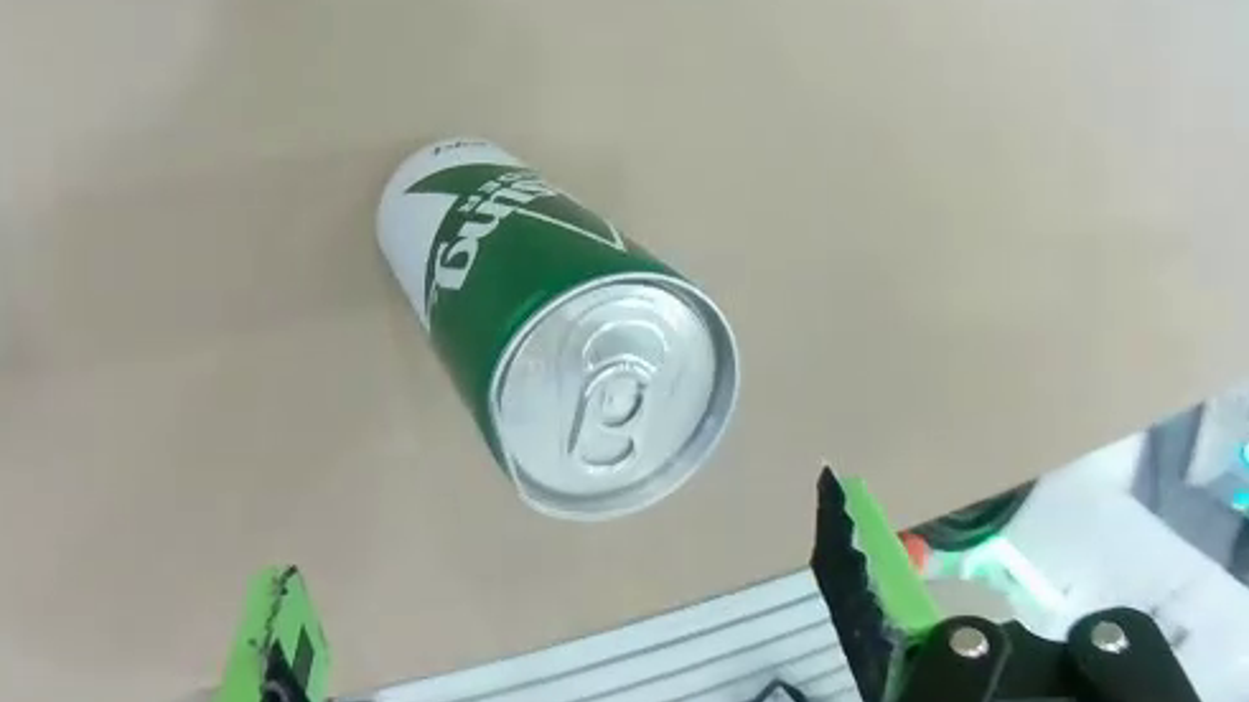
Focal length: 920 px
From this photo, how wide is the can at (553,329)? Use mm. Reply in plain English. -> Side to side, the width of the can at (553,329) is about 46 mm.
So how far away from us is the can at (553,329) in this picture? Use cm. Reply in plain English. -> The camera is separated from the can at (553,329) by 15.9 cm.
